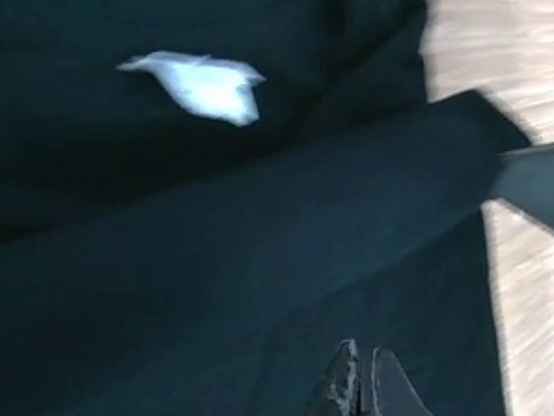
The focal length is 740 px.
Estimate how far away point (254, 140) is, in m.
0.23
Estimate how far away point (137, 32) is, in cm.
19.3
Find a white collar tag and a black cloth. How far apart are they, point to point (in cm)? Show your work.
White collar tag: at (215, 88), depth ~ 21.2 cm
Black cloth: at (53, 275), depth ~ 16.2 cm
Gap across the image ~ 5.9 cm
Depth gap = 21.2 - 16.2 = 5.0 cm
Straight-line distance = sqrt(gap across the image**2 + depth gap**2) = sqrt(5.9**2 + 5.0**2) = 7.7 cm
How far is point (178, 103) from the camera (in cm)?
20.3
